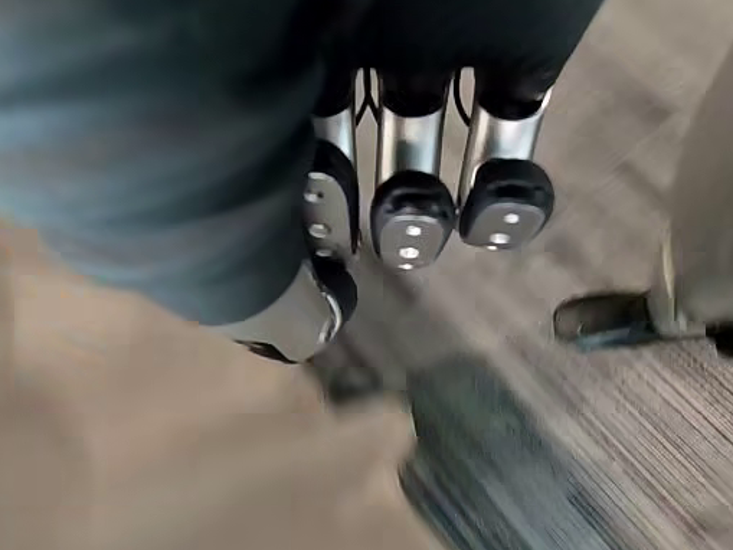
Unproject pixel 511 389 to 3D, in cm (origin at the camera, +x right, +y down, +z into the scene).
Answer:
(19.8, 15.6, 57.7)

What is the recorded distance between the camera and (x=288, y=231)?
93 mm

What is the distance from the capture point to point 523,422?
1.848 feet

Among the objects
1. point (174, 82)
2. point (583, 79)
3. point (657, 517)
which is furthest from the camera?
point (583, 79)

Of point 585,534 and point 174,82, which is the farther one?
point 585,534

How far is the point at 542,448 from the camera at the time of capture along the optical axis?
54.8 centimetres

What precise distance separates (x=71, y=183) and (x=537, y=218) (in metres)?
0.086

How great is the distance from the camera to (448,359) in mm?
618

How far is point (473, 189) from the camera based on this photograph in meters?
0.101

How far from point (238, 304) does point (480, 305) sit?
548 mm

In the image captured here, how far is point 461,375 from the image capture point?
1.990 feet

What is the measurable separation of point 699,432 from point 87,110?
2.112 ft

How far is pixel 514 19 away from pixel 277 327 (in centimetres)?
8.0

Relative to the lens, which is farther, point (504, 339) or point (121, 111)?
point (504, 339)

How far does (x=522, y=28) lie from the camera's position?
70mm

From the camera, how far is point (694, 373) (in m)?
0.508

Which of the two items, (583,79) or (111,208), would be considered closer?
(111,208)

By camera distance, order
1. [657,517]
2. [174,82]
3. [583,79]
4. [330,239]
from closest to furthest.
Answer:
[174,82]
[330,239]
[657,517]
[583,79]

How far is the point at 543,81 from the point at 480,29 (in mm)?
19

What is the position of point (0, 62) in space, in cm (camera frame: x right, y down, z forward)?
(-3.7, -2.1, 4.6)

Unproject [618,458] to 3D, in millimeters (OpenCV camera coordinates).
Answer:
(312, 227, 516)

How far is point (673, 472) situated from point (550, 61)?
0.596 metres

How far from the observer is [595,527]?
1.662ft
